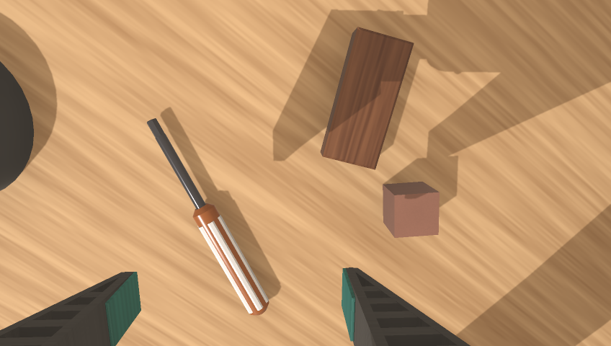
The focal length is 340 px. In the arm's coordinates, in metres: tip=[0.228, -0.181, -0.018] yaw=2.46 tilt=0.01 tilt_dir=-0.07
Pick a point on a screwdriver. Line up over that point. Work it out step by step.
Screwdriver: pixel (216, 233)
Going straight down, the gripper lands at: (260, 223)
Error right in the picture ≈ -0.024 m
Error up in the picture ≈ 0.000 m
Picture right, in the arm's axes = (cos(yaw), sin(yaw)) = (cos(2.46), sin(2.46)) = (-0.777, 0.630)
Picture up, in the arm's axes = (-sin(yaw), cos(yaw)) = (-0.630, -0.777)
Move = error right · picture right + error up · picture up = -0.024 · (-0.777, 0.630) + 0.000 · (-0.630, -0.777) = (0.019, -0.015) m
New position = tip + move = (0.228, -0.181) + (0.019, -0.015) = (0.247, -0.196) m
Distance to move = √(0.019² + (-0.015)²) = 0.024 m
Lined up already (within 0.02 m)? 0.024 ≥ 0.02, so no
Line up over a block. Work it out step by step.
Block: pixel (411, 209)
Going straight down, the gripper lands at: (260, 223)
Error right in the picture ≈ 0.088 m
Error up in the picture ≈ 0.017 m
Picture right, in the arm's axes = (cos(yaw), sin(yaw)) = (cos(2.46), sin(2.46)) = (-0.777, 0.630)
Picture up, in the arm's axes = (-sin(yaw), cos(yaw)) = (-0.630, -0.777)
Move = error right · picture right + error up · picture up = 0.088 · (-0.777, 0.630) + 0.017 · (-0.630, -0.777) = (-0.079, 0.042) m
New position = tip + move = (0.228, -0.181) + (-0.079, 0.042) = (0.149, -0.139) m
Distance to move = √((-0.079)² + 0.042²) = 0.089 m
Lined up already (within 0.02 m)? 0.089 ≥ 0.02, so no
